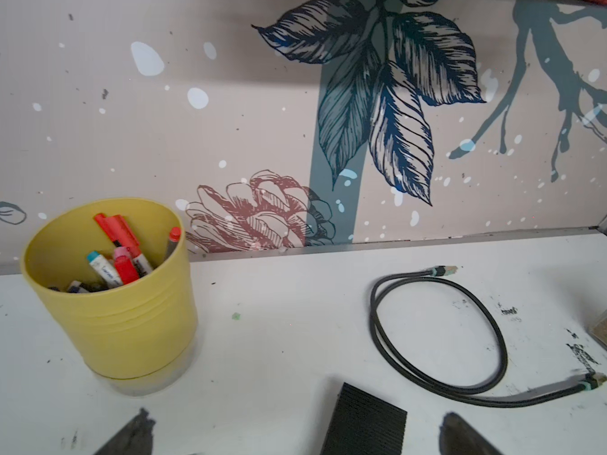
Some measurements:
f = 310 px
Suppose a hand presses on the camera-view right side of the yellow cup and shoves it sideways; will the yellow cup go away from the gripper or toward the gripper? Away from the gripper.
Is the pixel column number of the yellow cup lower than that of the image's centre column? Yes.
